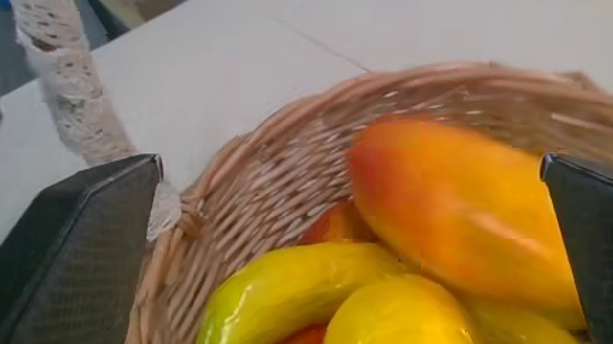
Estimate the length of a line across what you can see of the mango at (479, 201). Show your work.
Real span ≈ 5.2 cm
Endpoints: (450, 285), (501, 143)
Span in the image = √((501 − 450)² + (285 − 143)²) = 151 px
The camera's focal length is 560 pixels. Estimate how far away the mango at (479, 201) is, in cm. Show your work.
Depth = focal length × real span ÷ span in the image = 560 × 5.2 ÷ 151 = 19.3 cm
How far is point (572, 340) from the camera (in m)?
0.176
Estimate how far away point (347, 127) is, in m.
0.237
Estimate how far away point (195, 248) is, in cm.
20.6
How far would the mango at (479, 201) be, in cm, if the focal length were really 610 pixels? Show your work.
Depth = focal length × real span ÷ span in the image = 610 × 5.2 ÷ 151 = 21.0 cm
